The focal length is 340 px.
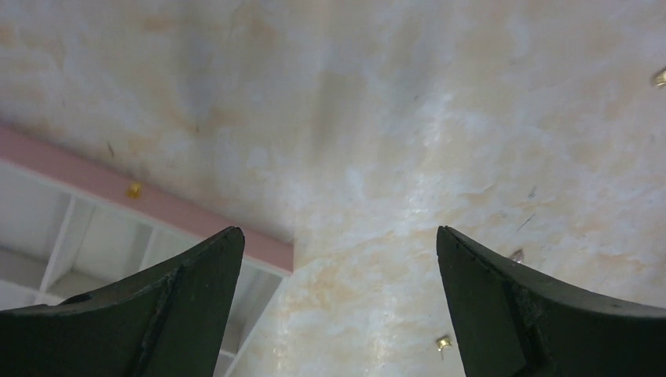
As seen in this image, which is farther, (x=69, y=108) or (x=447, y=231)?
(x=69, y=108)

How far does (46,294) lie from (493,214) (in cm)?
31.8

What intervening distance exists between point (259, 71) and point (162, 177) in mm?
93

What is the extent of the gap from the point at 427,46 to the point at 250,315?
0.749ft

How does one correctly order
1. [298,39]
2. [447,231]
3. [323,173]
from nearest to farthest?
[447,231], [298,39], [323,173]

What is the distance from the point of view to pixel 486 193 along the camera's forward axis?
0.25 meters

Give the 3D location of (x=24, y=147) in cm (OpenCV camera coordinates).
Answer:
(-18.3, -2.4, 19.6)

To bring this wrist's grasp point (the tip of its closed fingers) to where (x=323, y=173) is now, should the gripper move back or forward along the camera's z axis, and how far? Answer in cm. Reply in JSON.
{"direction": "forward", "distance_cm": 7.9}

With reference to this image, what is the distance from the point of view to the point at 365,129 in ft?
0.72

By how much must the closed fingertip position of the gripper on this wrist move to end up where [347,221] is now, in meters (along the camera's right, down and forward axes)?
(0.006, 0.004, 0.094)

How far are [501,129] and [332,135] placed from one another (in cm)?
11.5

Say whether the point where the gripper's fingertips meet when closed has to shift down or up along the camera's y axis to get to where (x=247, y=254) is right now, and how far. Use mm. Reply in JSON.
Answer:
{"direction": "down", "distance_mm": 22}

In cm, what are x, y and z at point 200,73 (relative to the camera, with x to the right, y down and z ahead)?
(-8.1, -6.7, 19.7)

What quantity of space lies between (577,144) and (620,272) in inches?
5.48

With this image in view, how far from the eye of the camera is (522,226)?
0.862ft

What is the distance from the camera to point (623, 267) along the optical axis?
29.0 centimetres

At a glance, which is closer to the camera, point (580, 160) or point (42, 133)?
point (42, 133)

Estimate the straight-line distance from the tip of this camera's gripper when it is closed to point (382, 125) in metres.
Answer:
0.10

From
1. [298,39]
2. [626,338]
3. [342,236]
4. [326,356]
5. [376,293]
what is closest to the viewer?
[626,338]

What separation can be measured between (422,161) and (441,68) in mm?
61

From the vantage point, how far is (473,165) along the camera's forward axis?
23.7cm

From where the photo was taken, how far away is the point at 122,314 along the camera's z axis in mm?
66

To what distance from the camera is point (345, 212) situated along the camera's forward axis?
0.24m

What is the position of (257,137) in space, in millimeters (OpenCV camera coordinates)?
(-51, -33, 215)

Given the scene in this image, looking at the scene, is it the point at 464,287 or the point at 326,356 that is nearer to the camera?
the point at 464,287

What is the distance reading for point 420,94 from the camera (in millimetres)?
214

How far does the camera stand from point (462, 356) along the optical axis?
0.12 m
